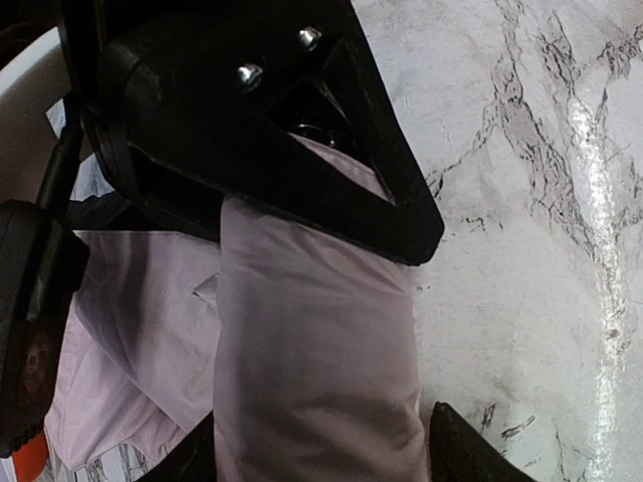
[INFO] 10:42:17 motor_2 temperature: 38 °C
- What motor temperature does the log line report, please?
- 38 °C
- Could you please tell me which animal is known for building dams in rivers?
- The beaver
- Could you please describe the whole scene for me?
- A close-up view shows black gripper parts around a piece of pale pink fabric. Behind it is a pale surface with a grey marble-like pattern and a bright reflection. Part of a rounded, light-coloured object is visible at the upper left.
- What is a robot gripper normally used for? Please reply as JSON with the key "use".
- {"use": "grasping and holding objects"}
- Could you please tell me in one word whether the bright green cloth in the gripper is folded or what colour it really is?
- Pink
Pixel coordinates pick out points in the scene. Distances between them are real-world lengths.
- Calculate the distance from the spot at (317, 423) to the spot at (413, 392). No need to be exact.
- About 3 cm, straight-line.
